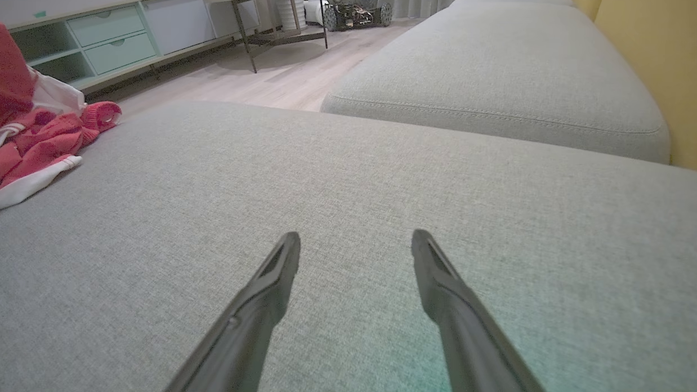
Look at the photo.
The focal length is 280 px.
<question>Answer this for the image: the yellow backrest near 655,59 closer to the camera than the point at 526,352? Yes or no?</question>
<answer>No.</answer>
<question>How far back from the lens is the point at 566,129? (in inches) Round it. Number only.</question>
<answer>15</answer>
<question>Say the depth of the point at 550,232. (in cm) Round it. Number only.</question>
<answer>16</answer>
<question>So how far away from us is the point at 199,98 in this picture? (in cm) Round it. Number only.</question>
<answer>166</answer>
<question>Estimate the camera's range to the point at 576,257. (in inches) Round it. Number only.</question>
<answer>6</answer>
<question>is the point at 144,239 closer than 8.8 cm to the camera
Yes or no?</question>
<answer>No.</answer>
